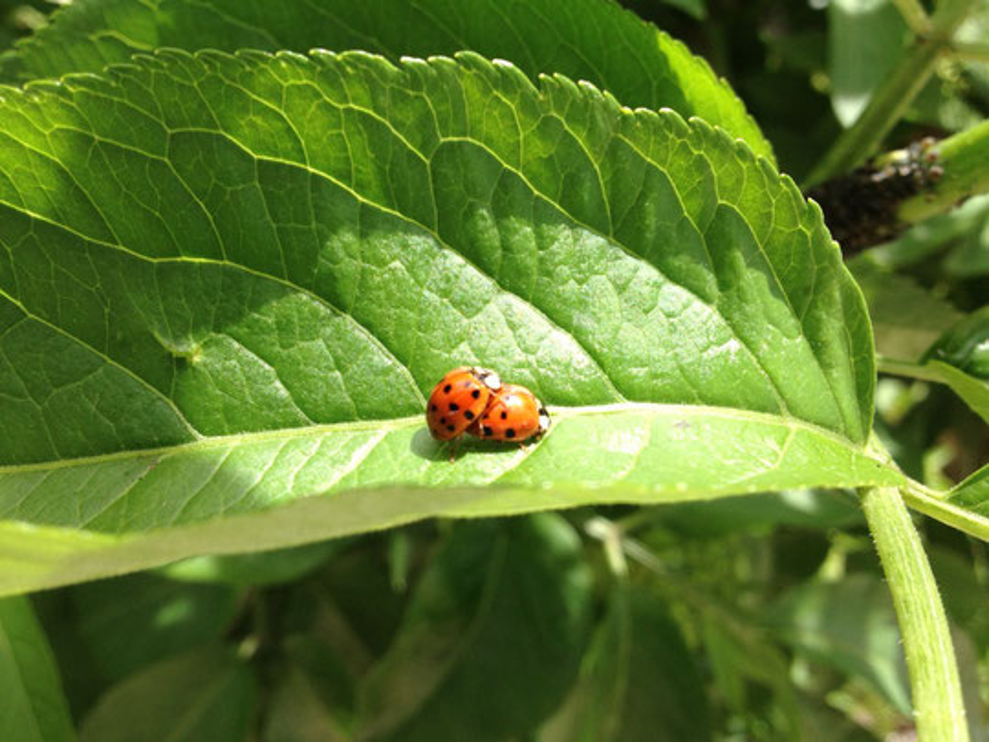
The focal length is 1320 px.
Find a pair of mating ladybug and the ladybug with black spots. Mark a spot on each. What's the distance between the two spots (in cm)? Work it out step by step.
Pair of mating ladybug: at (484, 407), depth ≈ 10.9 cm
Ladybug with black spots: at (460, 402), depth ≈ 11.1 cm
Offset in the image plane ≈ 0.2 cm
Depth offset = 11.1 − 10.9 = 0.2 cm
Distance = √(offset in the image plane² + depth offset²) = √(0.2² + 0.2²) = 0.3 cm
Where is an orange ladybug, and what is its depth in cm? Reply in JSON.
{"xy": [511, 416], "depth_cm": 11.2}
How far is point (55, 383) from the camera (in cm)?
10.7
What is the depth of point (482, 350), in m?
0.112
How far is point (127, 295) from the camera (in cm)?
10.7
